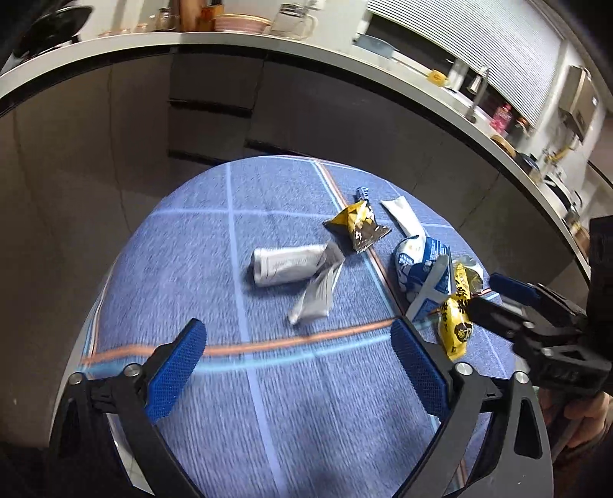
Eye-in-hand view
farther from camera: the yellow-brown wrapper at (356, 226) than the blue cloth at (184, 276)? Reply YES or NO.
YES
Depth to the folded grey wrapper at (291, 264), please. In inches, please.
The depth is 7.4 in.
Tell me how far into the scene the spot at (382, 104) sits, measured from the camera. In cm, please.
Depth: 61.6 cm.
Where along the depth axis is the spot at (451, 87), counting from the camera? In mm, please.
945 mm from the camera.
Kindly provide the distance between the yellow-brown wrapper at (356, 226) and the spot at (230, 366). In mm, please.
~187 mm
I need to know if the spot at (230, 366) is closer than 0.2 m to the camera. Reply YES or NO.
YES
